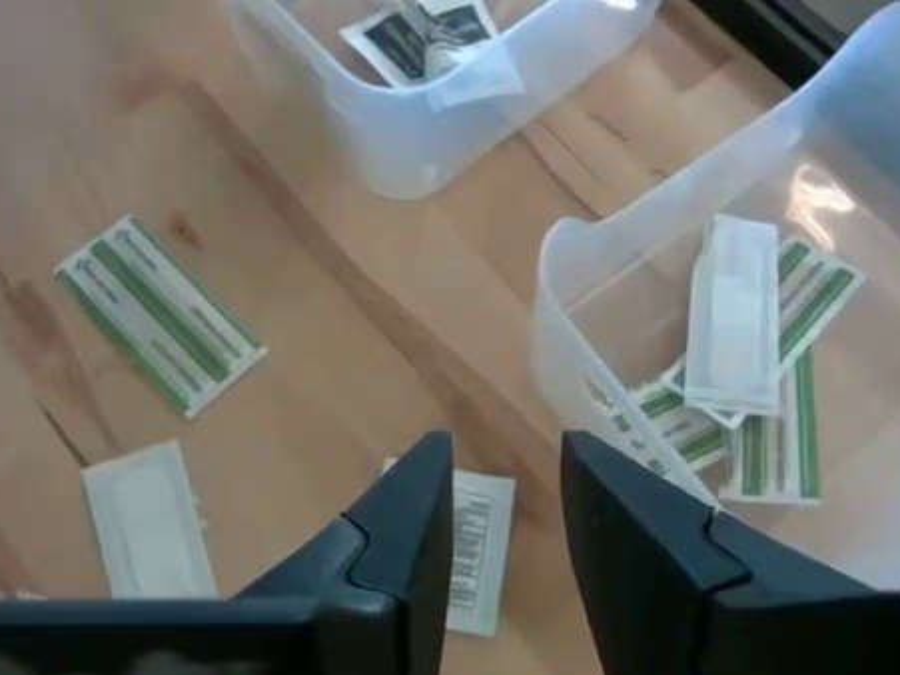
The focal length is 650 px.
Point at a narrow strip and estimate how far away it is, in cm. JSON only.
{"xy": [473, 550], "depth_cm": 24.0}
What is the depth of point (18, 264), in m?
0.265
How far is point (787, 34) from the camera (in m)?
0.310
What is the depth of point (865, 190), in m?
0.301
